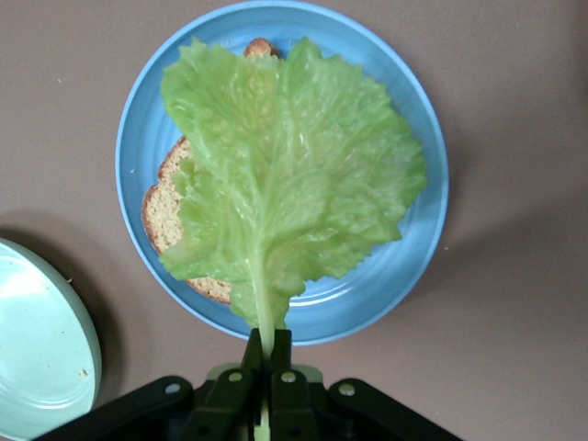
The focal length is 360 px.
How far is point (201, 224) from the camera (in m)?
0.158
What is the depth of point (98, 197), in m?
0.275
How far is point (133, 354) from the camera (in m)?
0.308
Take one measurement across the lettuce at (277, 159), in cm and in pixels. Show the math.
Actual span ≈ 12.2 cm
Edge pixels: (182, 279), (352, 66)
Span in pixels = sqrt((352 - 182)^2 + (279 - 66)^2) = 273 px
